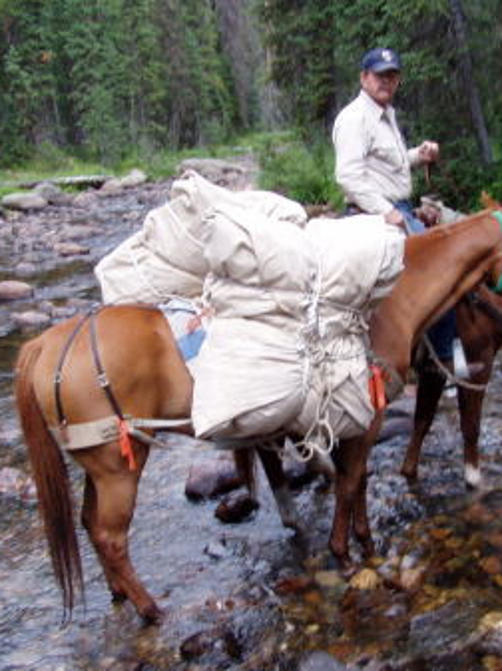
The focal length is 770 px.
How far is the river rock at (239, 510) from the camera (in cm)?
580.1
